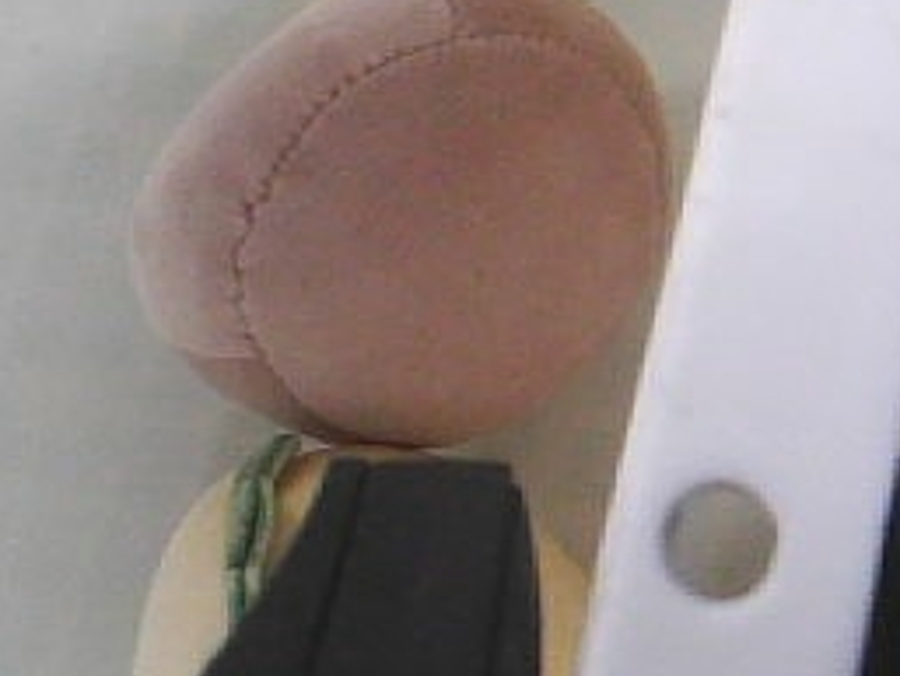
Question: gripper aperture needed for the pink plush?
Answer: 0.090 m

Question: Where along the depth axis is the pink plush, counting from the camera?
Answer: 0.283 m

